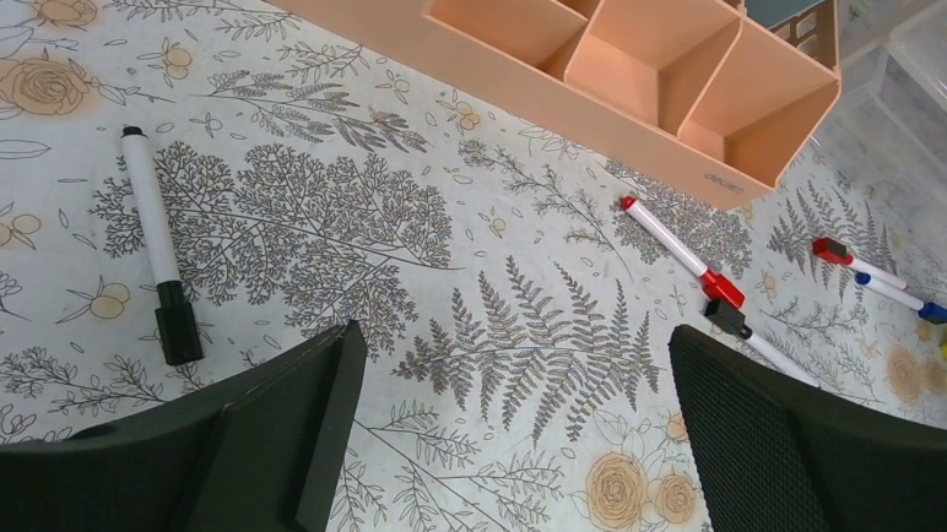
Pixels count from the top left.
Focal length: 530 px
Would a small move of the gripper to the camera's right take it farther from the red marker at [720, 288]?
No
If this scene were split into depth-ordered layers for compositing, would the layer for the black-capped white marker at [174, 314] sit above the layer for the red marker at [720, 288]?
Yes
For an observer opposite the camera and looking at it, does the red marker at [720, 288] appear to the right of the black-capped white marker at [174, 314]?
No
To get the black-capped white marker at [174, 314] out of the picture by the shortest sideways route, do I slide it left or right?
Left
